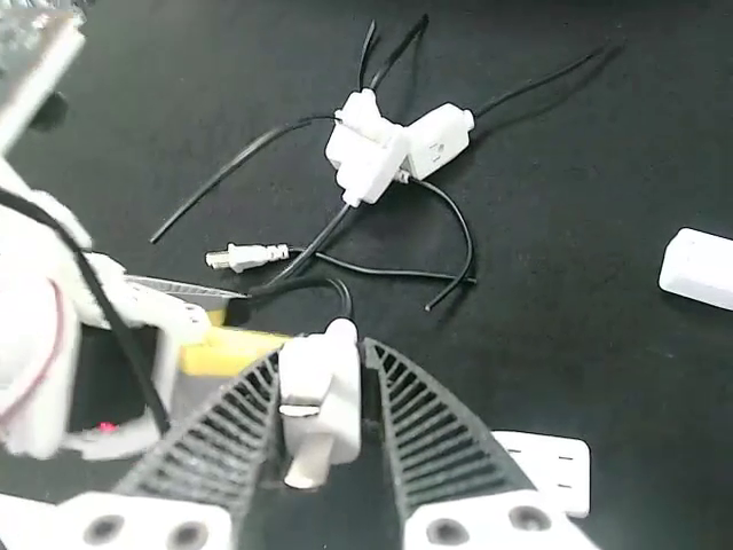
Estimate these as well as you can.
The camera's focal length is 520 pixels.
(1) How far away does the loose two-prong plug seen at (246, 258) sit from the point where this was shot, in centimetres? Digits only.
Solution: 34.3
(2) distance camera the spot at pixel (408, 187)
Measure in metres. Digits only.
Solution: 0.353
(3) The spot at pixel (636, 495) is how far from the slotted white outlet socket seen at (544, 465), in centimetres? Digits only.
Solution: 4.7
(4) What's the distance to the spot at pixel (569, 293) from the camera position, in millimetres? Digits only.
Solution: 288
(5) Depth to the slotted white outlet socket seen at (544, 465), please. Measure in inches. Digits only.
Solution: 9.0
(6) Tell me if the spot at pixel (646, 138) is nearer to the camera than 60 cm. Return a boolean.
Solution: True
